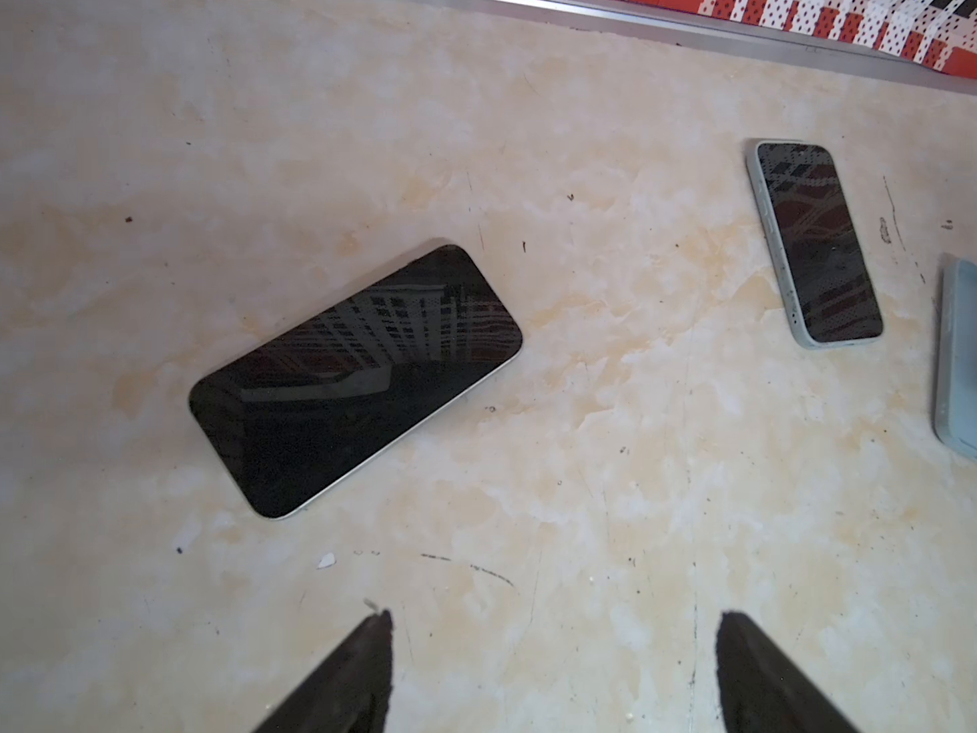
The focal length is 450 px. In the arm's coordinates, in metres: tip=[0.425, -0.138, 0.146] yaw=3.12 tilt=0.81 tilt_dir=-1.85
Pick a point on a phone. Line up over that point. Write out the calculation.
Phone: pixel (815, 250)
Where the gripper would land: (479, 586)
Gap right in the picture ≈ 0.225 m
Gap up in the picture ≈ 0.199 m
Picture right, in the arm's axes = (cos(yaw), sin(yaw)) = (cos(3.12), sin(3.12)) = (-1.000, 0.022)
Picture up, in the arm's axes = (-sin(yaw), cos(yaw)) = (-0.022, -1.000)
Move = gap right × picture right + gap up × picture up = 0.225 × (-1.000, 0.022) + 0.199 × (-0.022, -1.000) = (-0.229, -0.194) m
New position = tip + move = (0.425, -0.138) + (-0.229, -0.194) = (0.196, -0.332) m
Distance to move = √((-0.229)² + (-0.194)²) = 0.300 m
Lined up before the move (within 0.02 m)? 0.300 ≥ 0.02, so no
